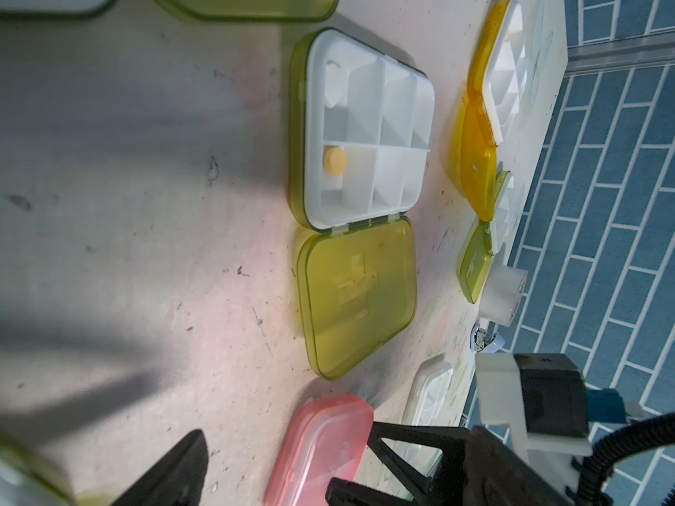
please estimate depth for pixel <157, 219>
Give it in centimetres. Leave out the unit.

8.9

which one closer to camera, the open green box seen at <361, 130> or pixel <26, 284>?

pixel <26, 284>

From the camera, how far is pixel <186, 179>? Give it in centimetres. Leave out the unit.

9.3

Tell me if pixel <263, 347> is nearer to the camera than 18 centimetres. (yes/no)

yes

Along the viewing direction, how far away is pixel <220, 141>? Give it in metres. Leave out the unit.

0.098

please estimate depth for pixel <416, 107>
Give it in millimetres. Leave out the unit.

155

